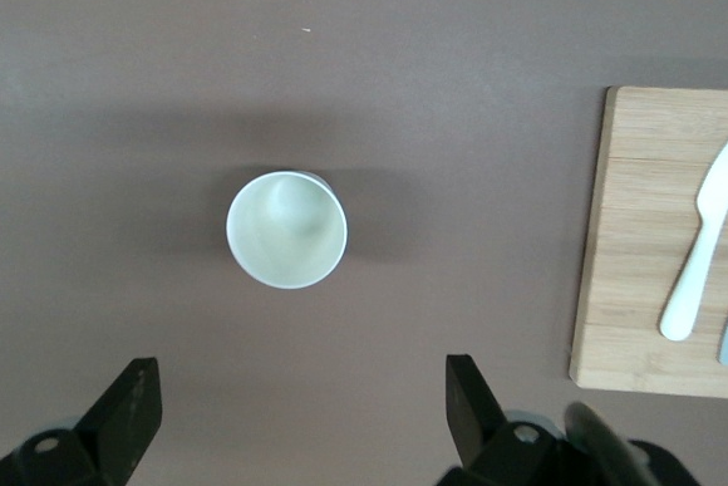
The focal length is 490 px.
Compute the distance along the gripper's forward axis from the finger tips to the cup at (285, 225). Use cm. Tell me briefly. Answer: The gripper's remaining advance to be level with the cup at (285, 225) is 22.6 centimetres.
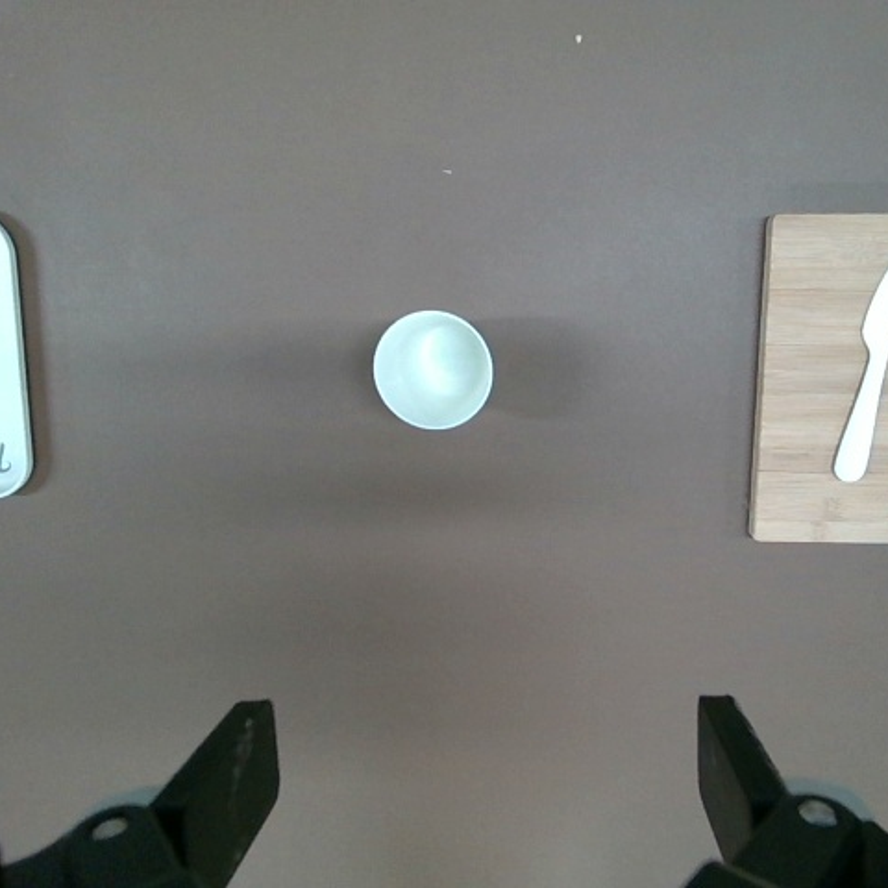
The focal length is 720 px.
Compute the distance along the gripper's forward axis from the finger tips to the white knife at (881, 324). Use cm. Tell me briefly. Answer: The gripper's remaining advance to be level with the white knife at (881, 324) is 35.1 centimetres.
